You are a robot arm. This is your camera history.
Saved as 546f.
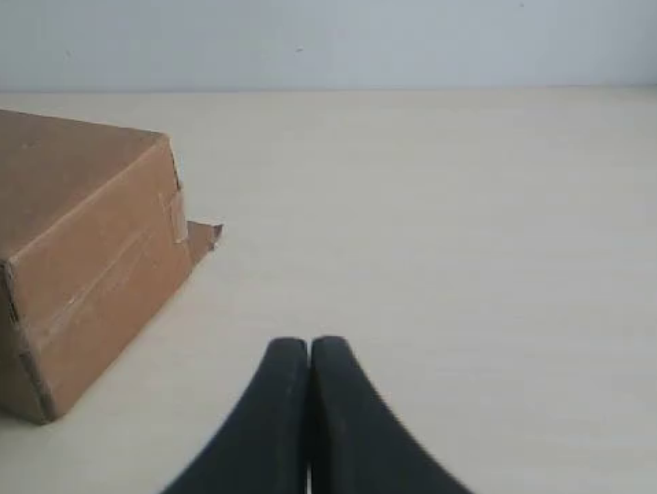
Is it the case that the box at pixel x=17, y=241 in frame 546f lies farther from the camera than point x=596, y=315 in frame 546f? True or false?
False
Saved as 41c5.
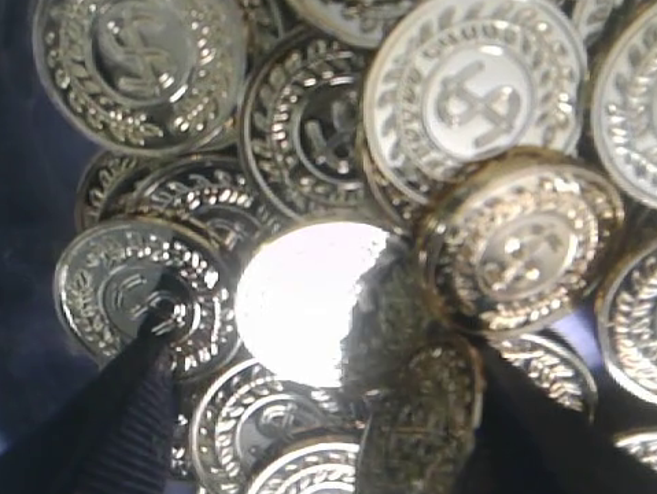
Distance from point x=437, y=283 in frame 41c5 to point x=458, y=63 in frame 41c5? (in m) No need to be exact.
Around 0.03 m
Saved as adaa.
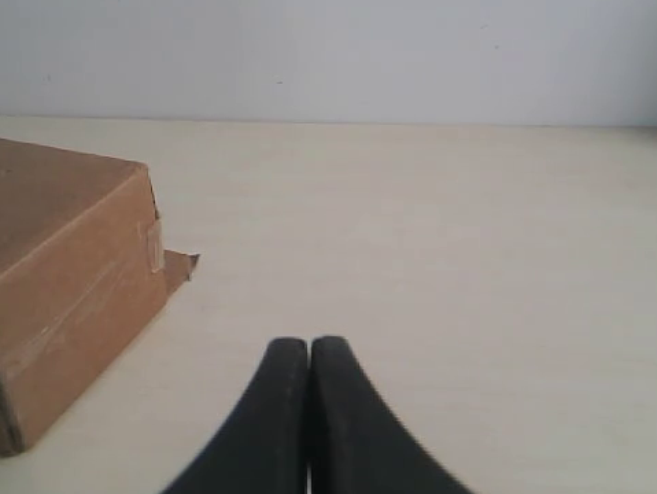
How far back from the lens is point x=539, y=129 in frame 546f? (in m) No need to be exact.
Around 0.60 m
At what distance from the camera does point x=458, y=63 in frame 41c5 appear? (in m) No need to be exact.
Around 0.10 m
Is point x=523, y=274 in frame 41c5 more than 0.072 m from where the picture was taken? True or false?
True
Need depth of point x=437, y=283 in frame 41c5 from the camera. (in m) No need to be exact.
Around 0.11 m
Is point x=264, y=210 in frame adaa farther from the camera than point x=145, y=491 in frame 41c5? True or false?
True
